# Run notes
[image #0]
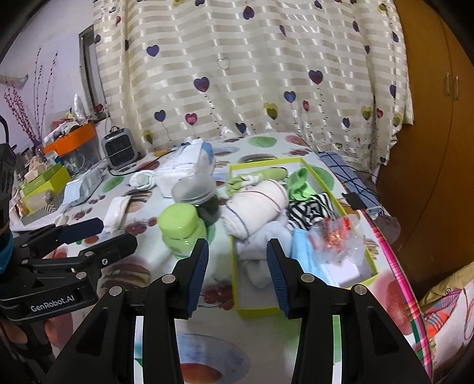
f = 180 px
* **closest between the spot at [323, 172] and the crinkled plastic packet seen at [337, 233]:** crinkled plastic packet seen at [337, 233]
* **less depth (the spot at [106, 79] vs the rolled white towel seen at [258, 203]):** rolled white towel seen at [258, 203]
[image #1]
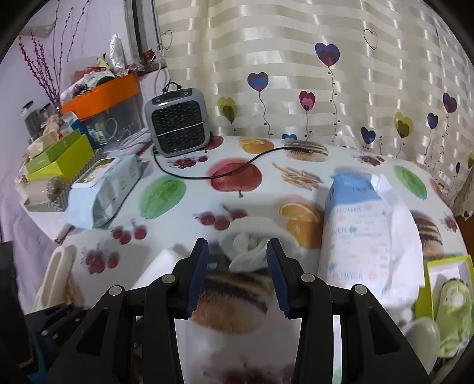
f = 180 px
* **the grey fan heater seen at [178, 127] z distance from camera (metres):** 0.31
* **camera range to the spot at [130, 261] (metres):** 0.19
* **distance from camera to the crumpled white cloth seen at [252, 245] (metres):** 0.15
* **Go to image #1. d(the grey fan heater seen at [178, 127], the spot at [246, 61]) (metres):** 0.21
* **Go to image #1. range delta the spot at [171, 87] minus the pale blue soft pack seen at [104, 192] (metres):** 0.09
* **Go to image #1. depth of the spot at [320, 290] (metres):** 0.07
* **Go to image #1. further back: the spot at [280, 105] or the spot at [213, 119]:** spot at [213, 119]
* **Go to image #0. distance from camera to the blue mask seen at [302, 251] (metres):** 0.18
